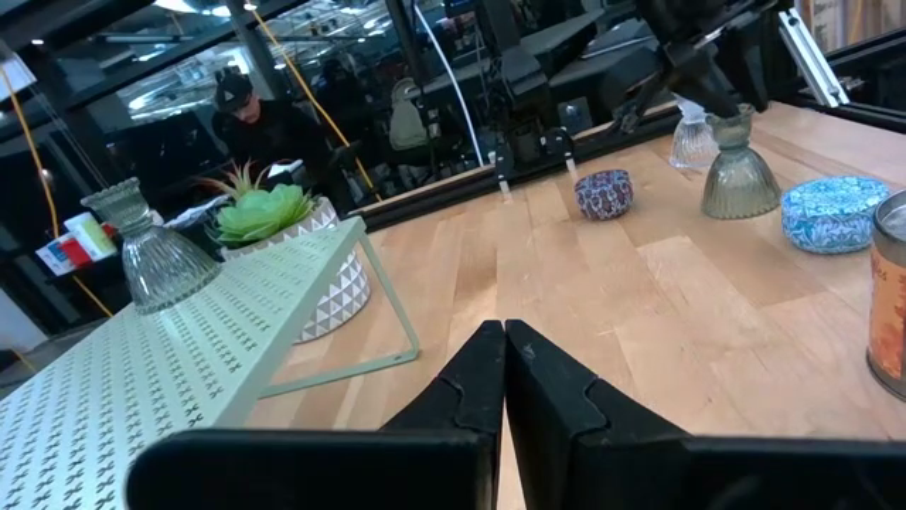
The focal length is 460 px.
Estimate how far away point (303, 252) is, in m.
0.35
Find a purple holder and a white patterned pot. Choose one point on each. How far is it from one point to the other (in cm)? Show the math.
Purple holder: at (602, 189), depth ~ 51.0 cm
White patterned pot: at (344, 299), depth ~ 53.0 cm
Difference across the image ~ 31.7 cm
Depth difference = 53.0 - 51.0 = 2.0 cm
Total distance = sqrt(difference across the image**2 + depth difference**2) = sqrt(31.7**2 + 2.0**2) = 31.8 cm
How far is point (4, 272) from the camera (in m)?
3.14
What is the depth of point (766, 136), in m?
0.57
